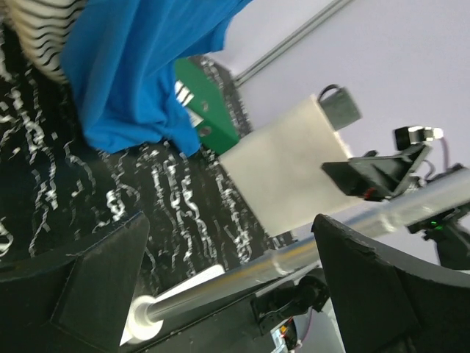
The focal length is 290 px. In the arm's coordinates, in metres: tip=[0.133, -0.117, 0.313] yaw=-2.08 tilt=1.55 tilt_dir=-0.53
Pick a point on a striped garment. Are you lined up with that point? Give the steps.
Striped garment: pixel (41, 22)
Spot straight below the gripper: (23, 312)
Offset right in the image ≈ -0.136 m, ignoring height (the point only appears right of the landing spot because of the viewpoint)
Offset up in the image ≈ 0.233 m
Image right, in the arm's axes = (cos(yaw), sin(yaw)) = (cos(-2.08), sin(-2.08)) = (-0.487, -0.873)
Image up, in the arm's axes = (-sin(yaw), cos(yaw)) = (0.873, -0.487)
Move = offset right · image right + offset up · image up = -0.136 · (-0.487, -0.873) + 0.233 · (0.873, -0.487) = (0.270, 0.005) m
Goal = tip + move = (0.133, -0.117) + (0.270, 0.005) = (0.403, -0.112) m
Distance to move = √(0.270² + 0.005²) = 0.270 m
Lined up (within 0.02 m)? 0.270 ≥ 0.02, so no
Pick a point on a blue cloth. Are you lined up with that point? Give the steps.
Blue cloth: pixel (126, 102)
Spot straight below the gripper: (23, 312)
Offset right in the image ≈ -0.006 m, ignoring height (the point only appears right of the landing spot because of the viewpoint)
Offset up in the image ≈ 0.293 m
Image right, in the arm's axes = (cos(yaw), sin(yaw)) = (cos(-2.08), sin(-2.08)) = (-0.487, -0.873)
Image up, in the arm's axes = (-sin(yaw), cos(yaw)) = (0.873, -0.487)
Move = offset right · image right + offset up · image up = -0.006 · (-0.487, -0.873) + 0.293 · (0.873, -0.487) = (0.259, -0.137) m
Goal = tip + move = (0.133, -0.117) + (0.259, -0.137) = (0.392, -0.254) m
Distance to move = √(0.259² + (-0.137)²) = 0.293 m
Lined up (within 0.02 m)? 0.293 ≥ 0.02, so no
